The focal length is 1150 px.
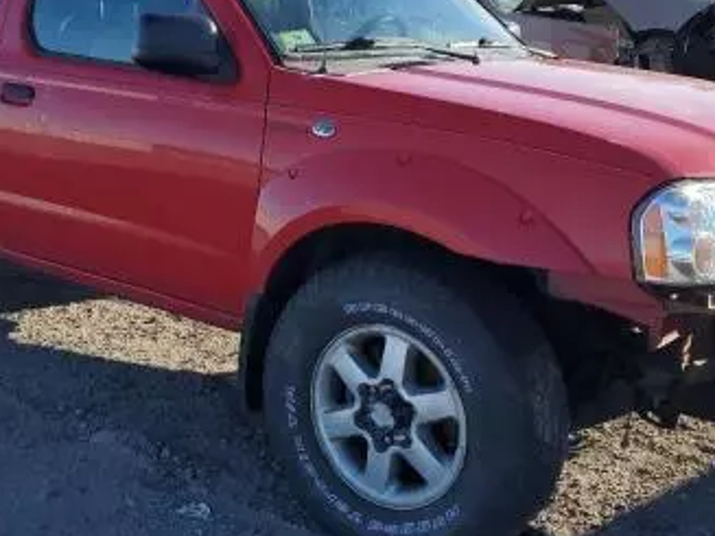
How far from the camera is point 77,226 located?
4.21 metres

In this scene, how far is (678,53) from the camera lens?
7.95m

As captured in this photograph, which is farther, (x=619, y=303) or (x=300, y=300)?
(x=300, y=300)

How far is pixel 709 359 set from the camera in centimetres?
315

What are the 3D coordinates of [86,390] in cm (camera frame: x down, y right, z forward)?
(51, -114, 481)

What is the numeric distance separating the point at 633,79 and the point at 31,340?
3.04 meters

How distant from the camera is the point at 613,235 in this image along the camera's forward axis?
298cm

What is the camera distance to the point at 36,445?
421 centimetres

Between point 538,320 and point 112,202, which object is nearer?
point 538,320

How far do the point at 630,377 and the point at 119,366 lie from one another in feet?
8.46

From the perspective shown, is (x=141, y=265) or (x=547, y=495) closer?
(x=547, y=495)

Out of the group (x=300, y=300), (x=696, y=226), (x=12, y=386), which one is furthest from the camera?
(x=12, y=386)

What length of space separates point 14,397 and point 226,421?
0.92 meters

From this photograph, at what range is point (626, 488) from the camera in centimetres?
401

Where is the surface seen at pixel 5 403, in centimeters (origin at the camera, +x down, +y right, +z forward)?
(55, -142, 461)

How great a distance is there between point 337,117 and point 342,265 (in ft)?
1.48

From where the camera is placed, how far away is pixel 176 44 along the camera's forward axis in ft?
11.6

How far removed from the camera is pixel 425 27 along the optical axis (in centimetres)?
428

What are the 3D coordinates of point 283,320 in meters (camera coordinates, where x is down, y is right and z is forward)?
(0.16, -0.23, 3.59)

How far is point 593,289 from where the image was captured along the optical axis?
3.03 m

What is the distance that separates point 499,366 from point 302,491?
2.74 ft

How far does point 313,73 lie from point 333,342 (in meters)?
0.84

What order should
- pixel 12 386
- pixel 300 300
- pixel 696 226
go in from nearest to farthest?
1. pixel 696 226
2. pixel 300 300
3. pixel 12 386
